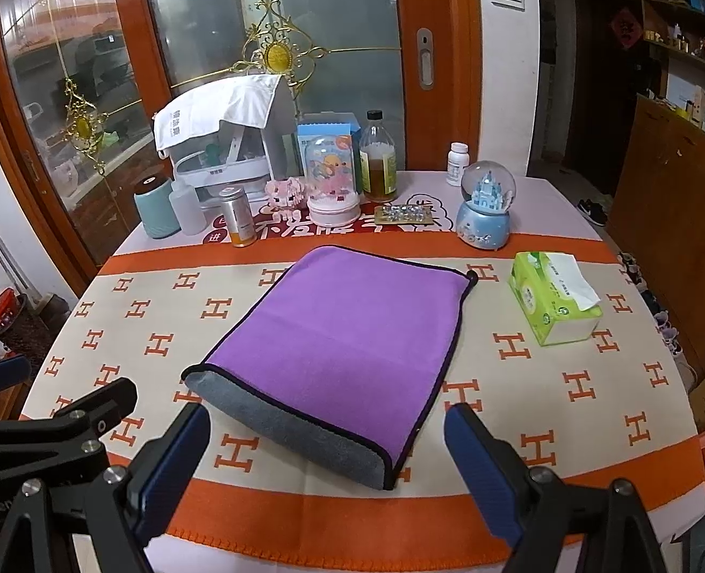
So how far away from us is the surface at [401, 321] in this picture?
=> about 17.5 inches
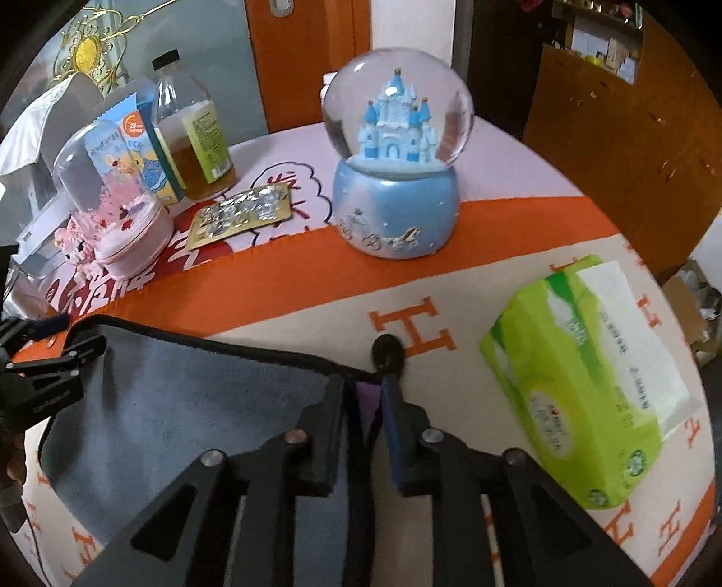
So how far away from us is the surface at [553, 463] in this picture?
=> about 4.4 inches
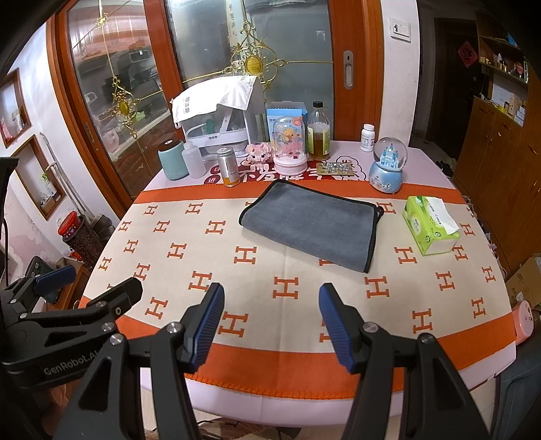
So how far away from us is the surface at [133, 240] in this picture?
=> about 19.9 inches
